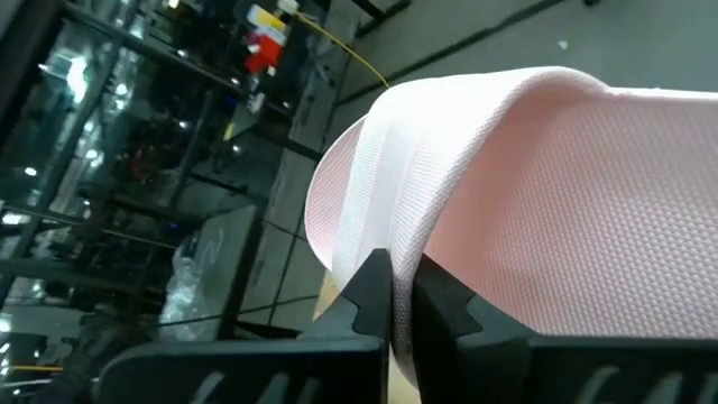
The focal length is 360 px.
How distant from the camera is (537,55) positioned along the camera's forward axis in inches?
67.98

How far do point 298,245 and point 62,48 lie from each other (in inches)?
103.86

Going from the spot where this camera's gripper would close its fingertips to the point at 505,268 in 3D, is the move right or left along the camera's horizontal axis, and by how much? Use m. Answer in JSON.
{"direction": "right", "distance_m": 0.043}

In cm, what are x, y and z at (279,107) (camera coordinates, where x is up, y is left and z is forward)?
(102.1, 91.5, 385.7)

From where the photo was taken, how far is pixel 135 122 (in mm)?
3422

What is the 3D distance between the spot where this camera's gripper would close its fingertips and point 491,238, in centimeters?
5.1

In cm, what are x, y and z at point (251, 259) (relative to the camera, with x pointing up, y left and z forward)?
(-15.7, 31.8, 101.1)

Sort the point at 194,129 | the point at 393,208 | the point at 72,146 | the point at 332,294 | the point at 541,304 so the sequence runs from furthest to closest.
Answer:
the point at 194,129
the point at 72,146
the point at 332,294
the point at 541,304
the point at 393,208

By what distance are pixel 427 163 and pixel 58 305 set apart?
13.119ft

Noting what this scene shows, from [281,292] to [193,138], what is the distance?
6.162 feet

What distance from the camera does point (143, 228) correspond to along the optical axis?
3364 millimetres

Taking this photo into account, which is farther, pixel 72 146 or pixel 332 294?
pixel 72 146

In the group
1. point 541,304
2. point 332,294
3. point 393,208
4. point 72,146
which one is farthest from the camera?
point 72,146

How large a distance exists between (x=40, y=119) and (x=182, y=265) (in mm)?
2908

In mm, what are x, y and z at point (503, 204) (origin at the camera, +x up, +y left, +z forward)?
(-1, -52, 139)

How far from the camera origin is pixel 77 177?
3218 mm

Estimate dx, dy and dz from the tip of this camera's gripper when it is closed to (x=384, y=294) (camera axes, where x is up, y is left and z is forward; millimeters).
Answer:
(0, 7, -34)

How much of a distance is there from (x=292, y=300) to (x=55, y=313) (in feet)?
6.627

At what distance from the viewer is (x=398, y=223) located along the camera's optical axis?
3.72 inches

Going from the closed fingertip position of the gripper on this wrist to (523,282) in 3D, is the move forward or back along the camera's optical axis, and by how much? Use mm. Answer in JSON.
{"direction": "forward", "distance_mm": 28}

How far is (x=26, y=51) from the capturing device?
2.900 meters

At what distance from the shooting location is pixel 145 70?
3.411m

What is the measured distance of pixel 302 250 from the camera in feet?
9.922

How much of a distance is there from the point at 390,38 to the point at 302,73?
118.4 centimetres

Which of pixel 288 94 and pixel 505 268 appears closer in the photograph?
pixel 505 268

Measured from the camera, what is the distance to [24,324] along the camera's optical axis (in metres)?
2.869

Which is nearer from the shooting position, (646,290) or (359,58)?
(646,290)
